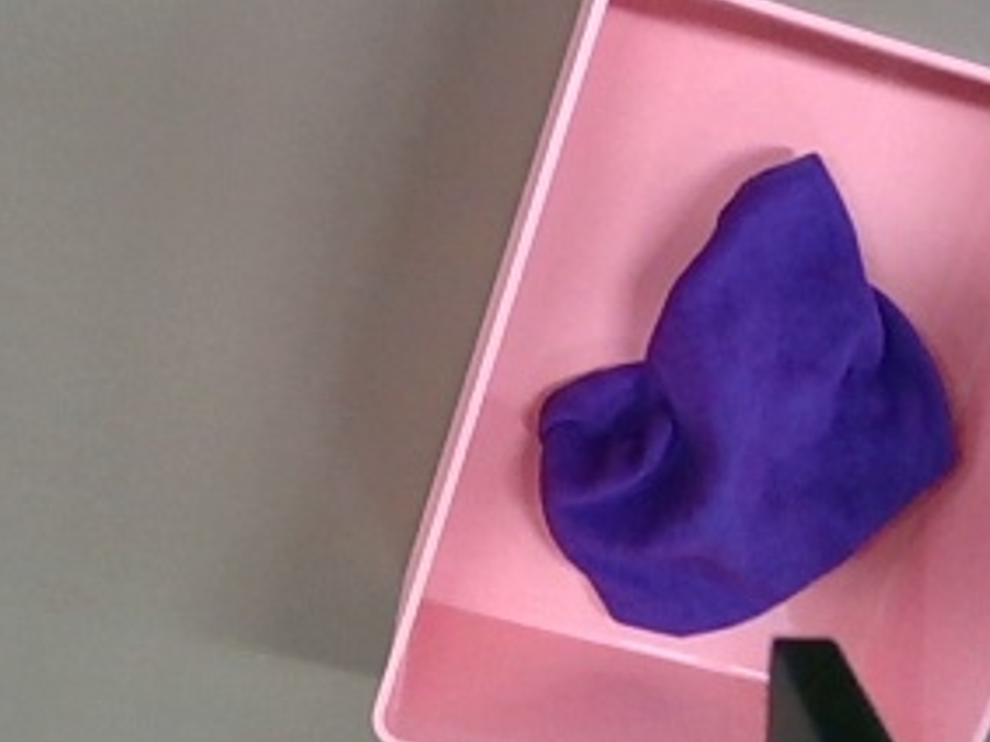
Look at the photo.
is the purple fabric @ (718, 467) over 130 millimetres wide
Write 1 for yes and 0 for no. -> 1
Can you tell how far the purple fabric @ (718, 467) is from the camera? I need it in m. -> 0.584 metres.
